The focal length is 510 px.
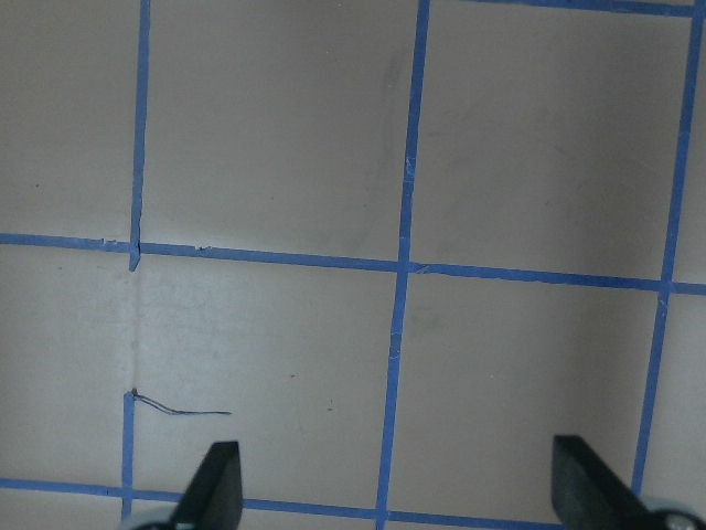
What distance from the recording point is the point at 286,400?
48.4 centimetres

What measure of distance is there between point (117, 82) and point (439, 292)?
0.35 metres

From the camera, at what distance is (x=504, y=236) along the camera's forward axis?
1.524 feet

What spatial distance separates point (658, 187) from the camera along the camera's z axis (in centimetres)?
45.8

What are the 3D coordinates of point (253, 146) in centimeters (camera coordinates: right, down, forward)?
(-9.2, -10.7, 46.1)

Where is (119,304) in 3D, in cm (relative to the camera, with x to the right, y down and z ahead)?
(-21.9, 3.6, 47.8)

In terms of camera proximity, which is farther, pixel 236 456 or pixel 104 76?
pixel 104 76

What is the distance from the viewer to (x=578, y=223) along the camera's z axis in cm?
46.2

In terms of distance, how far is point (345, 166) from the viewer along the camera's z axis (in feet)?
1.51

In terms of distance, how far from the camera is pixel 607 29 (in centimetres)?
44.5

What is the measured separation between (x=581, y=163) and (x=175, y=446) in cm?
45.8

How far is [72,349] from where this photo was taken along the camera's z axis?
0.48m

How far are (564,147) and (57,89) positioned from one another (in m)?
0.46

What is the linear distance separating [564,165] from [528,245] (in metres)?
0.08

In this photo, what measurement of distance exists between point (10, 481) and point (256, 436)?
0.814 ft

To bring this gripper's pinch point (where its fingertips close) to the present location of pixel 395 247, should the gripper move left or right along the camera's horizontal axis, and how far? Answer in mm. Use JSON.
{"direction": "right", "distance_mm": 25}

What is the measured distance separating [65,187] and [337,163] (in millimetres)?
249

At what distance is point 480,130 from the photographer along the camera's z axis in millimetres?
456

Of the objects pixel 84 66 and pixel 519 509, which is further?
pixel 519 509

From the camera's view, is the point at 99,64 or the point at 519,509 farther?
the point at 519,509

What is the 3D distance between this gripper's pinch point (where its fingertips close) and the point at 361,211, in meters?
0.32

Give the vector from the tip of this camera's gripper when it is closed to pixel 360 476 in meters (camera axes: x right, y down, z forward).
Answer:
(-0.007, 0.144, 0.329)

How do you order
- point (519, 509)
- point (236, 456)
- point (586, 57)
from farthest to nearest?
point (519, 509) → point (586, 57) → point (236, 456)

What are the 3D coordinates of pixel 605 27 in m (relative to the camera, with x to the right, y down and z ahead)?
(0.218, -0.207, 0.445)

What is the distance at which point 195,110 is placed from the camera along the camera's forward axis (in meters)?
0.46

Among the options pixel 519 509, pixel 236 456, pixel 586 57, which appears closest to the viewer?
pixel 236 456

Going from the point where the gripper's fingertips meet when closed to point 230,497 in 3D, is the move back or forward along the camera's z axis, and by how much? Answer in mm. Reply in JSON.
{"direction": "back", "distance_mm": 27}
